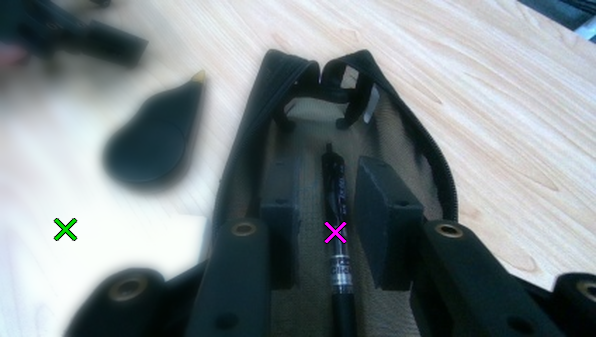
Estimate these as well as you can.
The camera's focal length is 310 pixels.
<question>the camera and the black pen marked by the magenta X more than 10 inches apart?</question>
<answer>no</answer>
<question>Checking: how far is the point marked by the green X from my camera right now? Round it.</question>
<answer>7 inches</answer>
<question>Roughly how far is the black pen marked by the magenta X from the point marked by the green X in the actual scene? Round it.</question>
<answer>6 inches</answer>
